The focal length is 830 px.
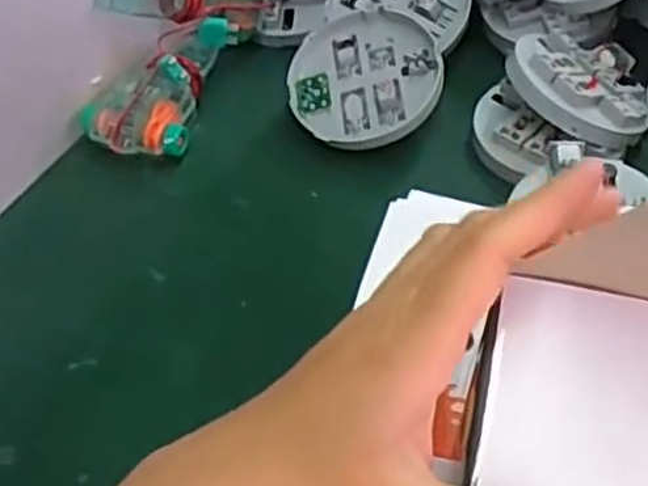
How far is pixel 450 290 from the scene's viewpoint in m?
0.25

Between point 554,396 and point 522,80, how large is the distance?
29.7 centimetres

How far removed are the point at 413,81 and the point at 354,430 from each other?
0.34 m

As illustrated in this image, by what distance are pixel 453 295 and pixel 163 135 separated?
35.4 cm

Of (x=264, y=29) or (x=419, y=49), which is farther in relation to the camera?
(x=264, y=29)

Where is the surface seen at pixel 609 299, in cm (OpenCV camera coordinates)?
(10.1, 2.0, 28.4)

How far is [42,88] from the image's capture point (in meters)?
0.55

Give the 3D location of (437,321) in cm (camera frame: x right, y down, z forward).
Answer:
(3.5, 2.4, 24.9)

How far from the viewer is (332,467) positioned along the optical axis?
253 mm

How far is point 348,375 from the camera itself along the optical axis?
10.08 inches

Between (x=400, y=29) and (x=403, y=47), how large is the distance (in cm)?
1.5

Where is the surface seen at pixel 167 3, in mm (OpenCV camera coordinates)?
(-106, -167, 597)

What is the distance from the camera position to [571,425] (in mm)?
271

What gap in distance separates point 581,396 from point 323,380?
0.09 metres

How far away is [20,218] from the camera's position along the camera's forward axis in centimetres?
56.3

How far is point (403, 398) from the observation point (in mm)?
250

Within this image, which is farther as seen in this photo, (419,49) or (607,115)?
(419,49)

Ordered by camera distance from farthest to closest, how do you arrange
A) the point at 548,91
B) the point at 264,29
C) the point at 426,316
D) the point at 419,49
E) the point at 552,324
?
the point at 264,29 → the point at 419,49 → the point at 548,91 → the point at 552,324 → the point at 426,316

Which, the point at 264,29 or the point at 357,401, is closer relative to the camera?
the point at 357,401

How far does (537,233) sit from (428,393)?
0.06 m

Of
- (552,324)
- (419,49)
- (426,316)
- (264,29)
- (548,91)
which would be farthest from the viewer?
(264,29)

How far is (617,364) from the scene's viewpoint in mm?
275

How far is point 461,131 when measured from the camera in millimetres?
572
